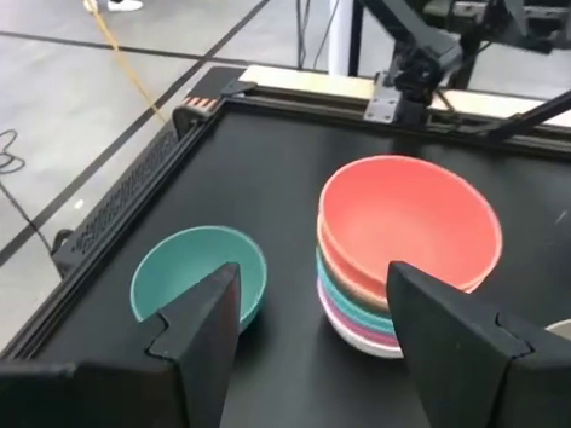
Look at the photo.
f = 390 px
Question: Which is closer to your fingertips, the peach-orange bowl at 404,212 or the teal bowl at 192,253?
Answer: the peach-orange bowl

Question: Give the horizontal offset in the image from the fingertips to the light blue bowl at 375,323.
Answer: right 6.8cm

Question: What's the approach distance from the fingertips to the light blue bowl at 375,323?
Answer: approx. 17.7cm

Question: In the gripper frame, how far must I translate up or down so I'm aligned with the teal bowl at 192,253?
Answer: down 15.6cm

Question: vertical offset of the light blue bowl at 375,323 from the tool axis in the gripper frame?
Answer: down 14.0cm

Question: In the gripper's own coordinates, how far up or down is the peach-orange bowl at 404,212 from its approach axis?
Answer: down 7.0cm

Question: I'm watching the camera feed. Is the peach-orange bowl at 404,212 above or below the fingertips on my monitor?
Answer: above

